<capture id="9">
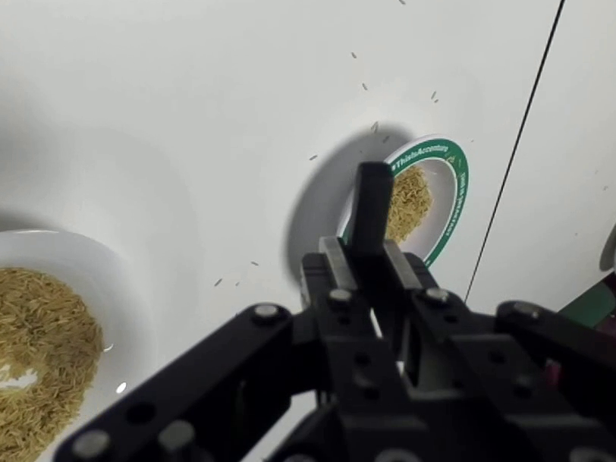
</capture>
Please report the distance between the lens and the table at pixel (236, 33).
That's 0.308 m.
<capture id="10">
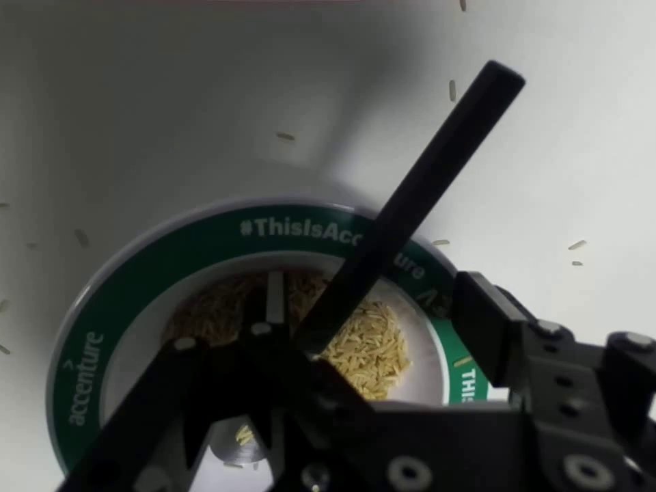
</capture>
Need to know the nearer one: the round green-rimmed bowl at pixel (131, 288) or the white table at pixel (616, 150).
Should be the round green-rimmed bowl.
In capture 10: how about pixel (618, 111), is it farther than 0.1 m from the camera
yep
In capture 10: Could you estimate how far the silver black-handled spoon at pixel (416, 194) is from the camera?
That's 0.140 m.
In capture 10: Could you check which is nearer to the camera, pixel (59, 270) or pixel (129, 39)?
Pixel (129, 39), it seems.
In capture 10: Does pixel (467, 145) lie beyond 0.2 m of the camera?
nope
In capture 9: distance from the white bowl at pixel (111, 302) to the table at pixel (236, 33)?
Around 0.181 m.
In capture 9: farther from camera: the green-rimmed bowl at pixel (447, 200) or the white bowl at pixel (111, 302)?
That would be the green-rimmed bowl.
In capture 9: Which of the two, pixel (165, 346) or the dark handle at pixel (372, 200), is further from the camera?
It would be pixel (165, 346).
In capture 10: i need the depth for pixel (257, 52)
The depth is 0.173 m.
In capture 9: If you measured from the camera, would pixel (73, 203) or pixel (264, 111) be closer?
Pixel (73, 203).
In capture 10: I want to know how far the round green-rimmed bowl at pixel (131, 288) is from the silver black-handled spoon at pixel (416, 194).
I'd say 0.094 m.
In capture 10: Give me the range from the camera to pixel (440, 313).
0.175 m.
